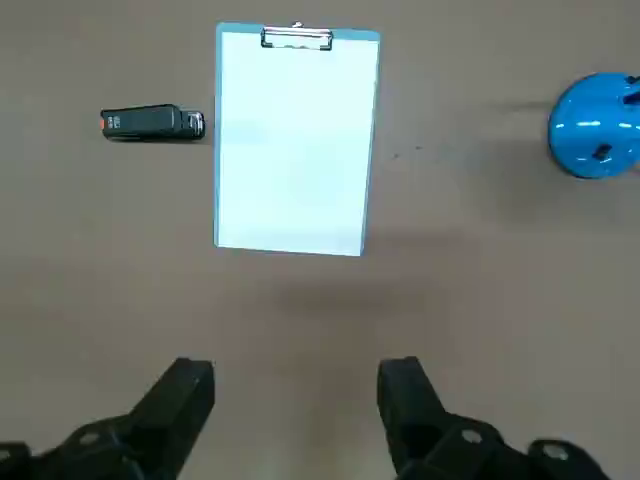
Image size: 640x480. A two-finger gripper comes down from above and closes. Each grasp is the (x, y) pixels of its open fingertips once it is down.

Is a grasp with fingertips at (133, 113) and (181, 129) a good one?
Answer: No

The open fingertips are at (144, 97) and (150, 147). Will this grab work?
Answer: Yes

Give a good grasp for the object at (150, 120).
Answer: [[145, 100], [149, 144]]

